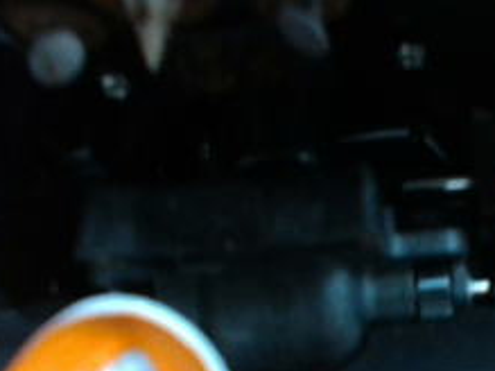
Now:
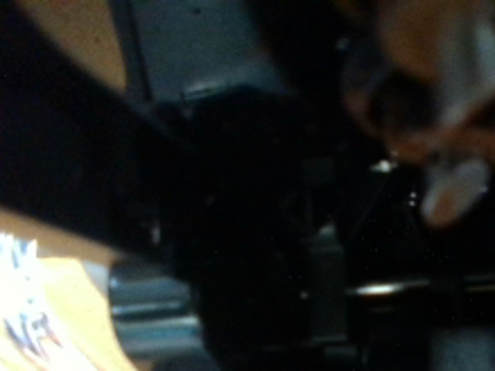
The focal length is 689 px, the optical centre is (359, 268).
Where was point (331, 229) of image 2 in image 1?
[88, 153]
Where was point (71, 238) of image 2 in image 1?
out of view
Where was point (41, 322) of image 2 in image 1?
out of view
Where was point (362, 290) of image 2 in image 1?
hidden
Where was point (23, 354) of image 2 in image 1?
out of view
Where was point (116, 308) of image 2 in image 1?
out of view
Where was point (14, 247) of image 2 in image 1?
out of view
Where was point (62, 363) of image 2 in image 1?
out of view
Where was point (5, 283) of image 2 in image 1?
out of view
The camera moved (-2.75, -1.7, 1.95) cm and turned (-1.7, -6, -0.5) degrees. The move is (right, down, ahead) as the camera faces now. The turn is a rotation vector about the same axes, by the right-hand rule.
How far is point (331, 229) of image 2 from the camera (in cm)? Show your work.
Same point in image 1: (88, 153)
Lens distortion: small
Corrected for the turn = (88, 153) rotated by (1.7, 6, 0.5) degrees = (168, 134)
Disparity in x = 168 − 331 = -163 px
Pixels from centre = 168 − 359 = -191 px
Depth = (focal length × move right − pixels from centre × move ahead) ÷ disparity = (689 × (-2.75) − (-191) × 1.95) ÷ (-163) = (-1894.75 − (-372.45)) ÷ (-163) = -1522.3 ÷ (-163) = 9.3 cm
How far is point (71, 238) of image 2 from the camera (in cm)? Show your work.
Same point in image 1: out of view, so can't triangulate
Depth ≈ 5.6 cm
